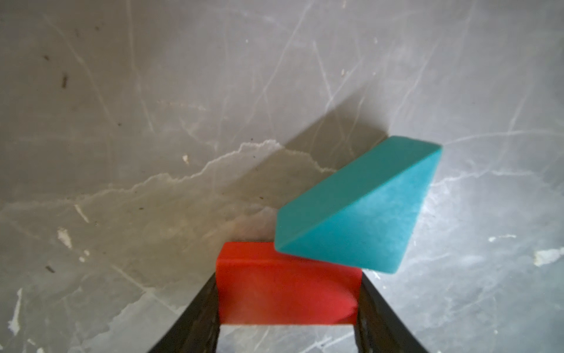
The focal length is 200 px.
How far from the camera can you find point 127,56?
7.7 cm

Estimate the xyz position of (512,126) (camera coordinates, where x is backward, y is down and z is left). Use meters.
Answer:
(-0.078, -0.017, -0.091)

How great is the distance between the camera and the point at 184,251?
0.308 ft

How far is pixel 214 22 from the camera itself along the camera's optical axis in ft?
0.24

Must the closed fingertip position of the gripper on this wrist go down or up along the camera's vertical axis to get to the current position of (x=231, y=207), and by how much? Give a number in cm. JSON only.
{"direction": "up", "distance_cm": 3.6}

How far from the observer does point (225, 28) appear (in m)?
0.07

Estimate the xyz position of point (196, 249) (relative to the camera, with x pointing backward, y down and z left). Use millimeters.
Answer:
(-94, 34, 41)

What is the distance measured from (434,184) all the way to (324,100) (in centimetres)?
5.8

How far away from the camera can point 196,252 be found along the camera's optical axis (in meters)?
0.09

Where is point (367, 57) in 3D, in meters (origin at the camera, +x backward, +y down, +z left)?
(-0.074, -0.040, -0.032)

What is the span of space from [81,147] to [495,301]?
202 millimetres

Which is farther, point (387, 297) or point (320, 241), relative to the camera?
point (387, 297)

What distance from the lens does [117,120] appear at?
0.08 metres

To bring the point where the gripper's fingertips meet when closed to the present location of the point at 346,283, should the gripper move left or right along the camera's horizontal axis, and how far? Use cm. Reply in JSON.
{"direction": "right", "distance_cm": 2.5}

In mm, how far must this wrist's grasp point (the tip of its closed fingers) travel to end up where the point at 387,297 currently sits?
51

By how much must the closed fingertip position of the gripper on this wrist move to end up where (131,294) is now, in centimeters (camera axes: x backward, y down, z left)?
(-0.5, 0.8, 7.7)

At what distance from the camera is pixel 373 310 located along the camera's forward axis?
0.07 meters

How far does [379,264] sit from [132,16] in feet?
0.40

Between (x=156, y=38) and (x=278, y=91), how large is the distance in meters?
0.05

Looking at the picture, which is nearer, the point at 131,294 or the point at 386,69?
the point at 386,69

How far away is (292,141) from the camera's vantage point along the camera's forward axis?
81mm

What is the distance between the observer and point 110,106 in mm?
81

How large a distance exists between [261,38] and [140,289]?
0.12 m

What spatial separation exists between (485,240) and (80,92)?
18.3cm

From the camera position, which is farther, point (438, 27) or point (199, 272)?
point (199, 272)
